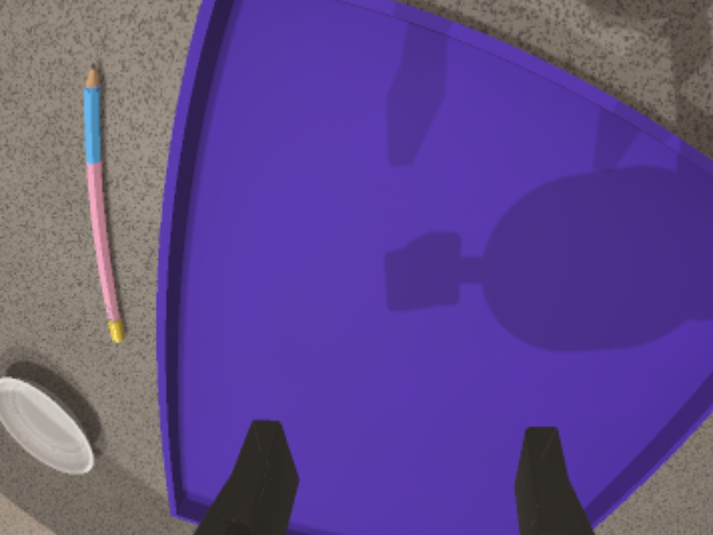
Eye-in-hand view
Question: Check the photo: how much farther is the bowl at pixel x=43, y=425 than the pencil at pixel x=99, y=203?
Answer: approx. 9 centimetres

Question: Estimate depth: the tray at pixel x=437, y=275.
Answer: approx. 18 centimetres

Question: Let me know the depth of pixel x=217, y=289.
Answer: approx. 20 centimetres

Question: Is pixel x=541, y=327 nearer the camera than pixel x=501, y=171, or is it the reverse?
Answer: pixel x=501, y=171

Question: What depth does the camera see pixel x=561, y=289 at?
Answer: approx. 18 centimetres

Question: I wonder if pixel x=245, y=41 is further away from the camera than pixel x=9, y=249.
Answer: nope

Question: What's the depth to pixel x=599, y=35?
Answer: approx. 13 centimetres

